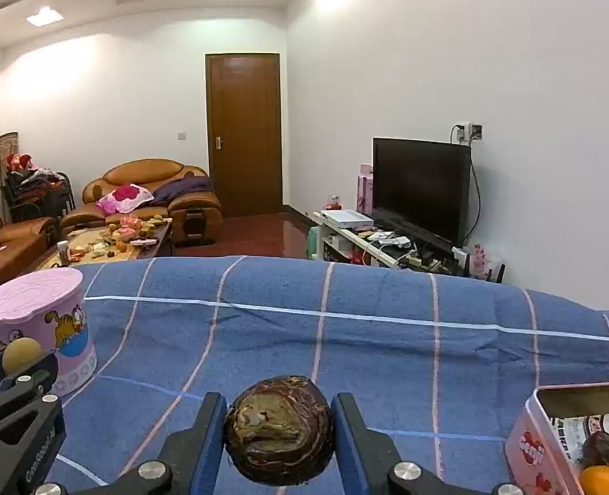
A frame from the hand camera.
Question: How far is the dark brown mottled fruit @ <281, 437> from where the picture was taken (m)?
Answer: 0.093 m

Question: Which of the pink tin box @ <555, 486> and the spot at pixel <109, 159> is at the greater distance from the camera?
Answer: the spot at pixel <109, 159>

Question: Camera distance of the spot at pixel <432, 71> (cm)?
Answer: 169.0 cm

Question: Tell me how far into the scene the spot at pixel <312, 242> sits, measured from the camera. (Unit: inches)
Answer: 108.1 in

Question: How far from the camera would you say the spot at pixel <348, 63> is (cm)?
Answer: 260.3 cm

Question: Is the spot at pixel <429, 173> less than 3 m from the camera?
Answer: yes

